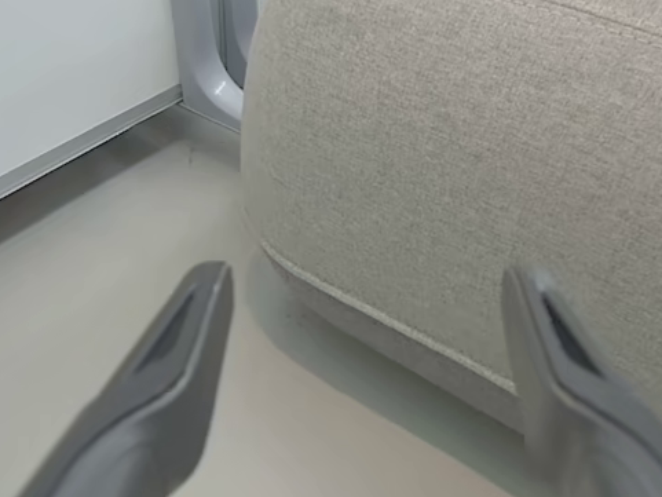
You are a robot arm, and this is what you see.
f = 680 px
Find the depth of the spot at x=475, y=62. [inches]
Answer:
Close to 12.5 inches.
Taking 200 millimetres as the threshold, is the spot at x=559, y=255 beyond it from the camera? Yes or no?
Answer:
yes
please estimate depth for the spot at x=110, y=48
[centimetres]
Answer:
It's about 60.5 centimetres away.
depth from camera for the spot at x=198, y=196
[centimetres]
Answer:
Approximately 68.8 centimetres.
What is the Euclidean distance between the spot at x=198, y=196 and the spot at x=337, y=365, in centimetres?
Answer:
25.1 centimetres
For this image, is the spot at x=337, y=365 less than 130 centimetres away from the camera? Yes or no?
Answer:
yes
